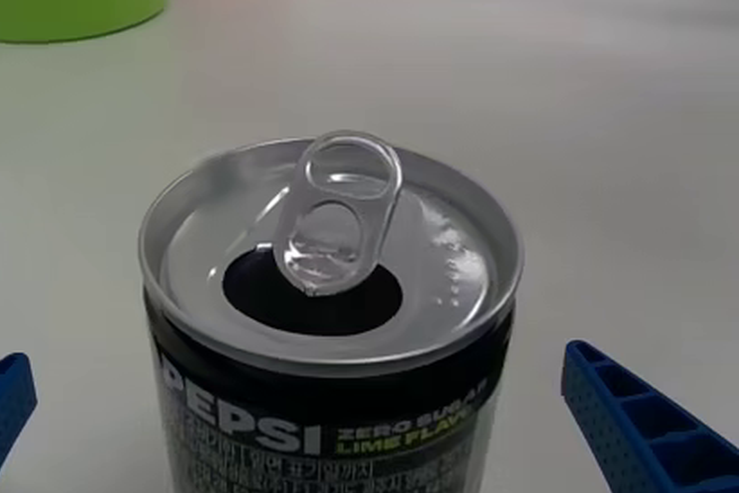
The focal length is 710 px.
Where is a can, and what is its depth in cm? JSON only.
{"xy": [329, 367], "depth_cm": 7.9}
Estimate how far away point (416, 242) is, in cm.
10.1
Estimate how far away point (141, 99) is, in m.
0.382
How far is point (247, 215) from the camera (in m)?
0.106
